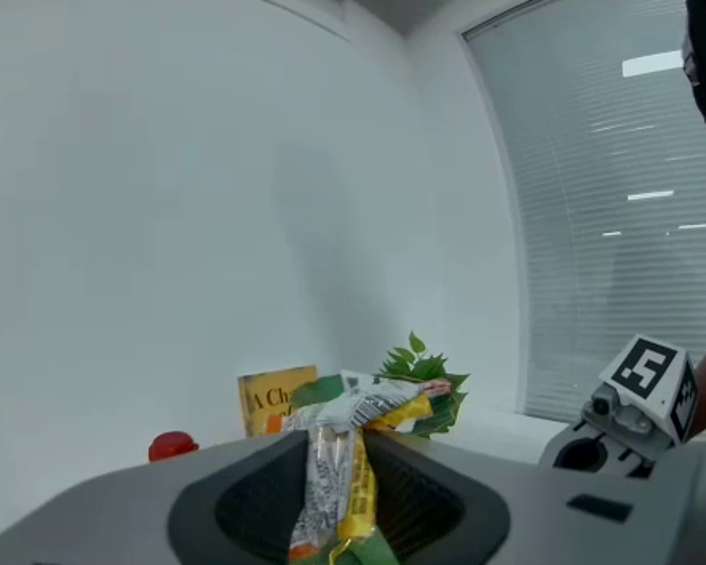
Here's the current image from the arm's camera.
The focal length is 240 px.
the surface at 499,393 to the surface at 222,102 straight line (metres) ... 1.147
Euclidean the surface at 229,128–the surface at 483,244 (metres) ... 0.835
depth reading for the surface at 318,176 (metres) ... 0.587
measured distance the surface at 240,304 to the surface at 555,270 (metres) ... 0.888
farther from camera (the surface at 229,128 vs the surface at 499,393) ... surface at 499,393
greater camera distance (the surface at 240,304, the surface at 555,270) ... surface at 555,270
